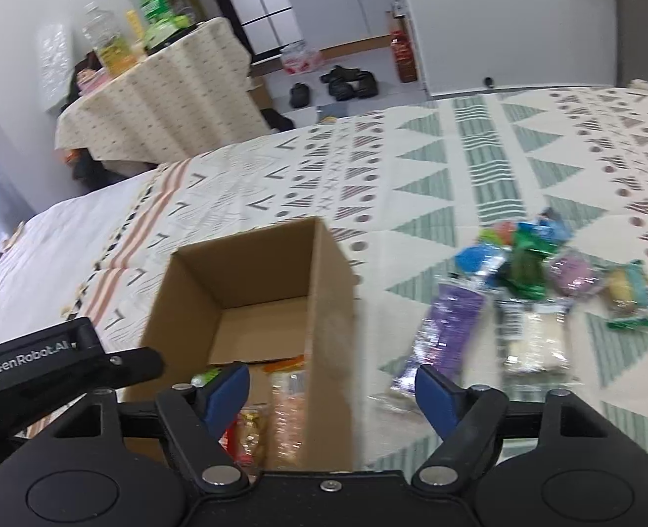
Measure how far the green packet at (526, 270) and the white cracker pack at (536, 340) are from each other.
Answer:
2.6 inches
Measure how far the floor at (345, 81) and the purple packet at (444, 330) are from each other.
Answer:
73.2 inches
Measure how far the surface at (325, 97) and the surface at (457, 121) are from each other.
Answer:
61.4 inches
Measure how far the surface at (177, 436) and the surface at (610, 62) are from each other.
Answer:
73.5 inches
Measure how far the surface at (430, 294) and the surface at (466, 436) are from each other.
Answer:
10.5 inches
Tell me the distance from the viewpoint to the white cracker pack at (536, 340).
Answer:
9.3 inches
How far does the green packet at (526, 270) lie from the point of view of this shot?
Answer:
10.9 inches
